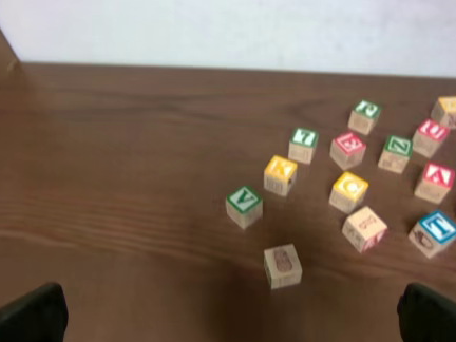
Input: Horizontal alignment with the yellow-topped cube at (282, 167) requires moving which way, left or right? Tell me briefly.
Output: For the yellow-topped cube at (282, 167), it's right.
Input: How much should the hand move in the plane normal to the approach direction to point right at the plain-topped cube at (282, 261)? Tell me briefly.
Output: Move 5.1 cm right and 14.1 cm down.
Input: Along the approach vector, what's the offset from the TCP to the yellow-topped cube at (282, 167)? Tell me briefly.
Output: Roughly 29.7 cm ahead of the tips.
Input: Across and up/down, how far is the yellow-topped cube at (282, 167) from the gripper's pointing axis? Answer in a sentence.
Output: It's 6.2 cm right and 8.9 cm down in the gripper's frame.
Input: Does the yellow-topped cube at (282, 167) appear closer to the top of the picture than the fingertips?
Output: Yes.
